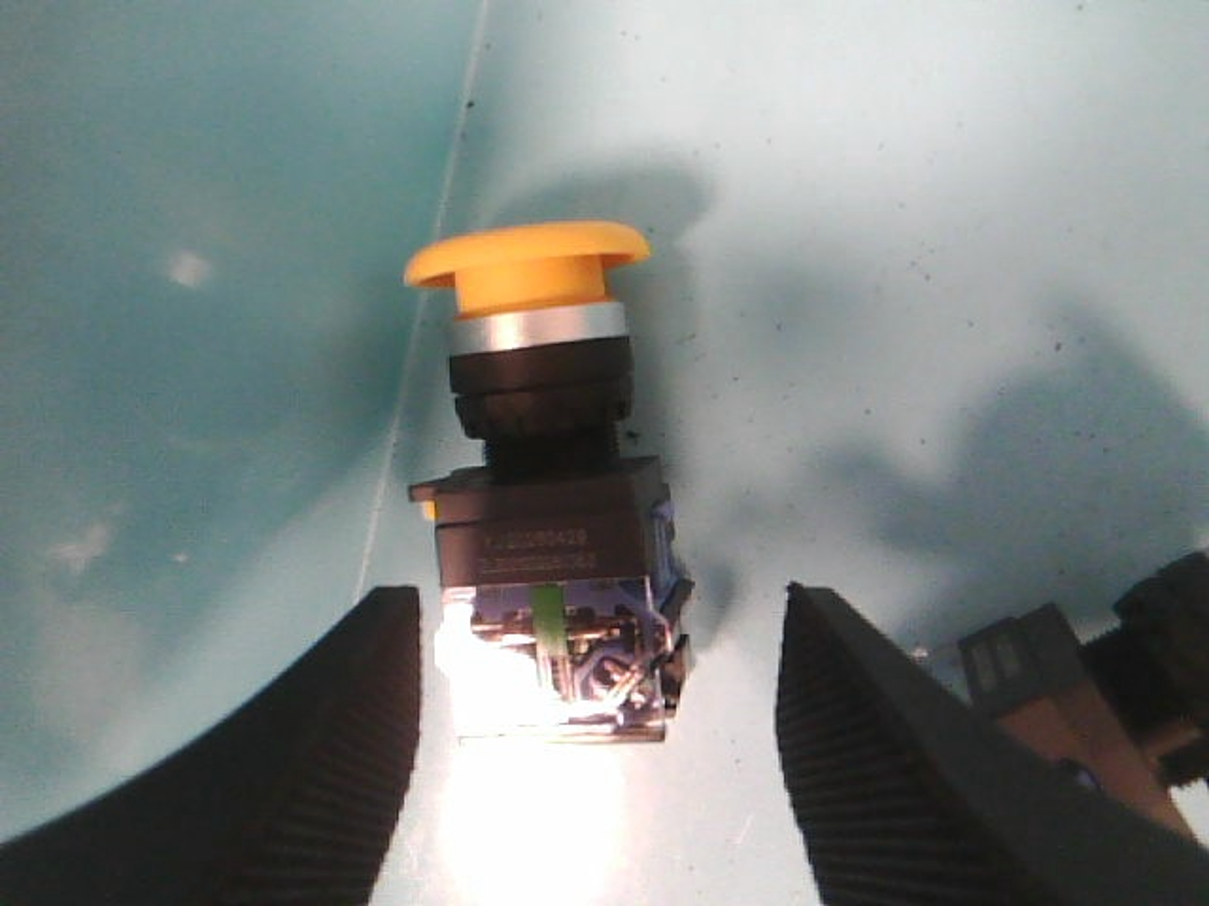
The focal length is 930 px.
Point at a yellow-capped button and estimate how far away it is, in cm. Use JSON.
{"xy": [539, 265], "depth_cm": 13.8}
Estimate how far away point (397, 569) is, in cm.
18.6
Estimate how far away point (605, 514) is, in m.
0.14
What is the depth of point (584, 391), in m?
0.14
